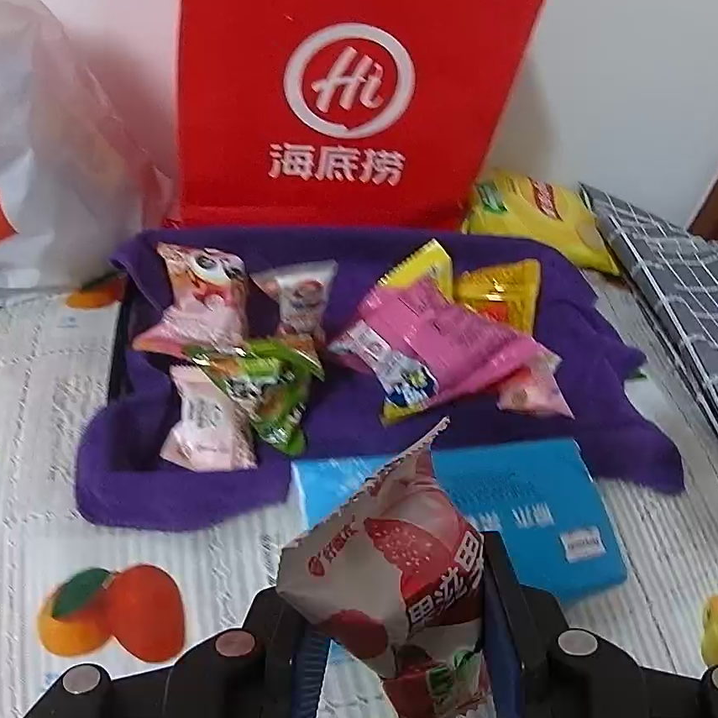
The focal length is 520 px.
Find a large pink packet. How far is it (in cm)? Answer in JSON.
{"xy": [428, 348], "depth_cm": 29.0}
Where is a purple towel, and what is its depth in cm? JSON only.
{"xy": [125, 484], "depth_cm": 22.3}
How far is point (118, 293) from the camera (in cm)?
33.5
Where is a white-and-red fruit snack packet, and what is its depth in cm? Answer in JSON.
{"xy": [386, 575], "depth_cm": 8.7}
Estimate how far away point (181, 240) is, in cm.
33.8
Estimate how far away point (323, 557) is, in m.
0.086
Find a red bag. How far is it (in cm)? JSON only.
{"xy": [349, 56], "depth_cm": 26.8}
